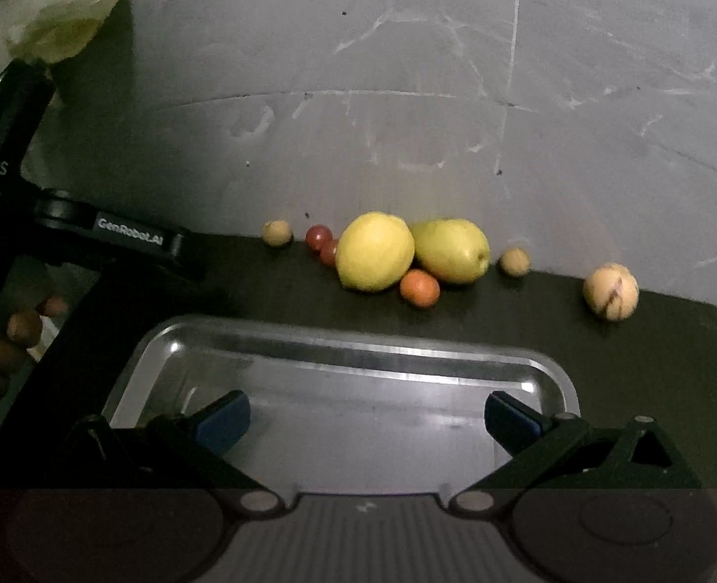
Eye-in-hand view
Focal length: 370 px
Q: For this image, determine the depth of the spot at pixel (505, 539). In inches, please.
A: The depth of the spot at pixel (505, 539) is 1.7 in.
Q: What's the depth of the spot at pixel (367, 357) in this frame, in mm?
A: From the lens, the spot at pixel (367, 357) is about 250 mm away.
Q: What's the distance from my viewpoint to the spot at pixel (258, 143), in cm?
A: The camera is separated from the spot at pixel (258, 143) by 29.8 cm.
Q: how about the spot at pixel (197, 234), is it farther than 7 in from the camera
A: Yes.
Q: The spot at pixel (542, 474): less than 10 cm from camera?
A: Yes.
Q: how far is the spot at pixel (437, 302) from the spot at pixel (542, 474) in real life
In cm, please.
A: Measured in 3D, the distance from the spot at pixel (542, 474) to the spot at pixel (437, 302) is 23.5 cm.
